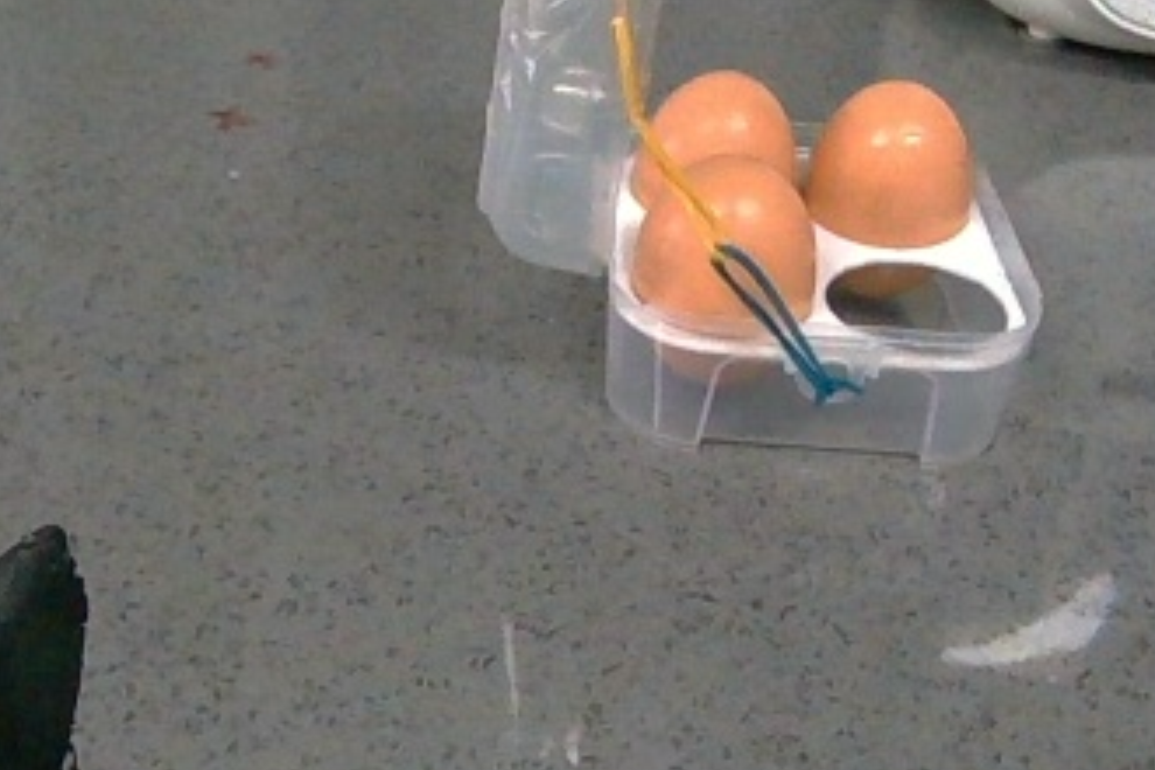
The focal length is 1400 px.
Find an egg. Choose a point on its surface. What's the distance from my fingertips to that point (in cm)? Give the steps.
Where the fingertips would meet: at (648, 582), depth ≈ 10.2 cm
Egg: at (890, 169), depth ≈ 34.1 cm
Ahead = object depth - fingertip depth = 34.1 - 10.2 = 23.9 cm
Right of the fingertips ≈ 8.0 cm
Down from the fingertips ≈ -5.0 cm
Distance = sqrt(ahead^2 + right^2 + down^2) = sqrt(23.9^2 + 8.0^2 + (-5.0)^2) = 25.7 cm
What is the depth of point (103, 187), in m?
0.419
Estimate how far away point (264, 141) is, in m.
0.451
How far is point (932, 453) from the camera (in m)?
0.327
